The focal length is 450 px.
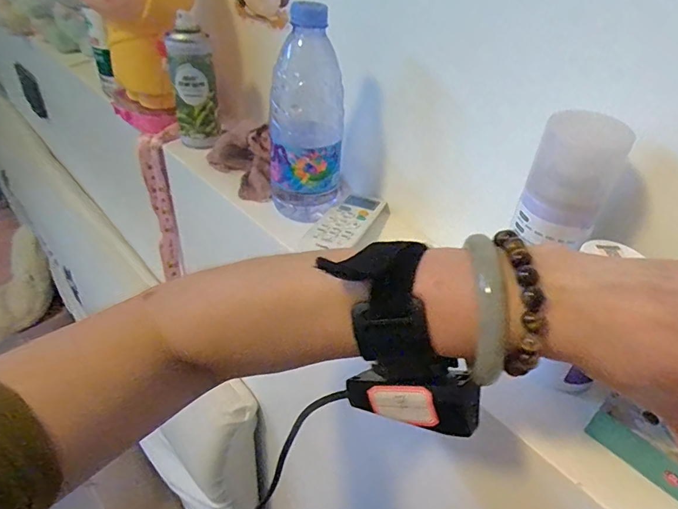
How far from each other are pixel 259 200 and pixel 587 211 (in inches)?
13.02

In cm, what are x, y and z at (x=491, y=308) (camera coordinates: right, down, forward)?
(6.6, 2.3, 18.8)

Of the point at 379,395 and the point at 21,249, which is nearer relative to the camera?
the point at 379,395

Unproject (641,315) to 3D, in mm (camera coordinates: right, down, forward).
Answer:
(127, 25, 179)

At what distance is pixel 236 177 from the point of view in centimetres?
53.5

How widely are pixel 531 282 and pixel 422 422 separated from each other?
0.098 metres

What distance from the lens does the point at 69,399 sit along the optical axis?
0.219m

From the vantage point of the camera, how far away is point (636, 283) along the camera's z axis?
0.186m

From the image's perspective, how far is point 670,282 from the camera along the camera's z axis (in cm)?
18.6

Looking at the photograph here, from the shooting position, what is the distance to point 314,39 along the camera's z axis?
1.275 ft

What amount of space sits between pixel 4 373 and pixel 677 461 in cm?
35.8

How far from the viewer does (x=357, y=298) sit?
0.214 m

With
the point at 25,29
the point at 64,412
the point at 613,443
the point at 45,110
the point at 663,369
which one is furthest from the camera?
the point at 45,110

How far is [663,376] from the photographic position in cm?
17.8

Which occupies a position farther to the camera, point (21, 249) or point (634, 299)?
point (21, 249)

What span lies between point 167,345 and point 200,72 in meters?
0.397

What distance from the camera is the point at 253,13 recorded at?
596mm

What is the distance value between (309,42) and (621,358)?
338 millimetres

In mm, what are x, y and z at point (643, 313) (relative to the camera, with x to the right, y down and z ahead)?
(127, 25, 179)

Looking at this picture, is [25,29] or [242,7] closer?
[242,7]

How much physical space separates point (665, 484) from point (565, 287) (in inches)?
6.82

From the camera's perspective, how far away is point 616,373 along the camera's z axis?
18.3 centimetres

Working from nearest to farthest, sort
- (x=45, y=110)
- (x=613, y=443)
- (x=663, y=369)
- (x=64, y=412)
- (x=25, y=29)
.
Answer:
(x=663, y=369) → (x=64, y=412) → (x=613, y=443) → (x=25, y=29) → (x=45, y=110)
